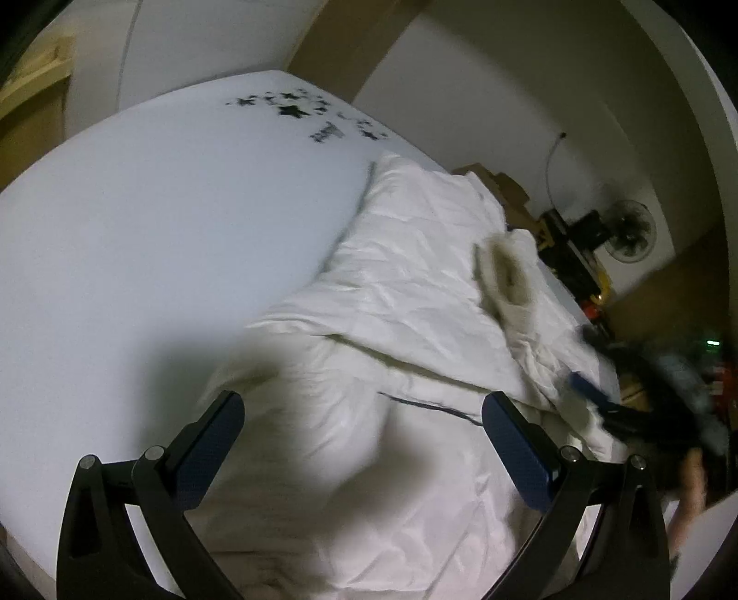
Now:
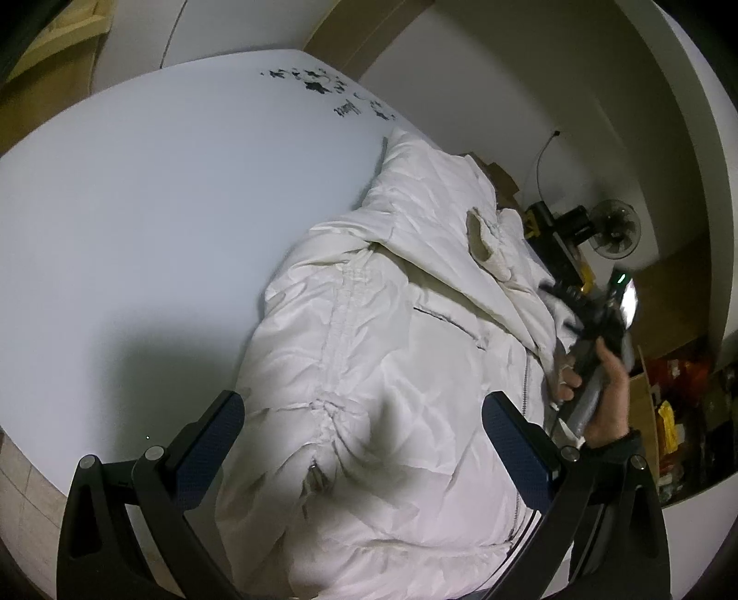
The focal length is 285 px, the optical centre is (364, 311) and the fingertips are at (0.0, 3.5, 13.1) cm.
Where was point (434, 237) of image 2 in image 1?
[416, 310]
